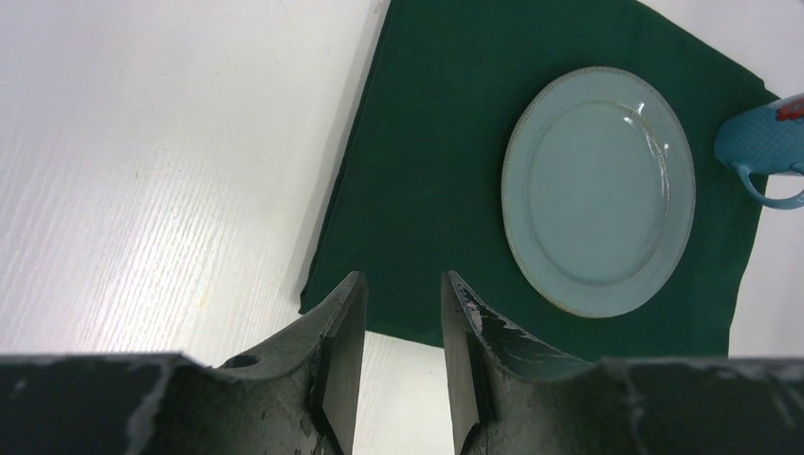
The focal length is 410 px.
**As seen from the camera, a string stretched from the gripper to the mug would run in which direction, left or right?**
Right.

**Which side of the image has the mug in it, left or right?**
Right.

